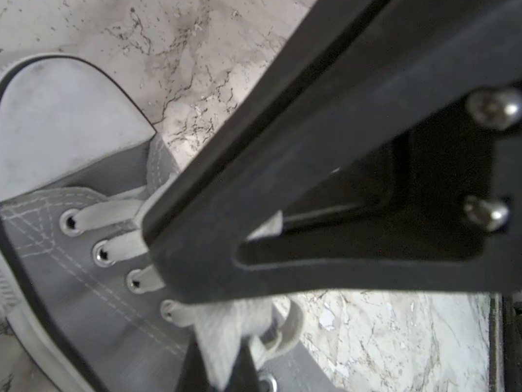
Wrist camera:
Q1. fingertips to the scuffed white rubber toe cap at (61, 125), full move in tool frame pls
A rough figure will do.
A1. Left: 6 cm, up: 4 cm, forward: 6 cm

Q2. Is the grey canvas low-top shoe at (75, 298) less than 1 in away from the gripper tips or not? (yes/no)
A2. No

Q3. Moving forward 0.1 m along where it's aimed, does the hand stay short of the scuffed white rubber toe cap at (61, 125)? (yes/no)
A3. No

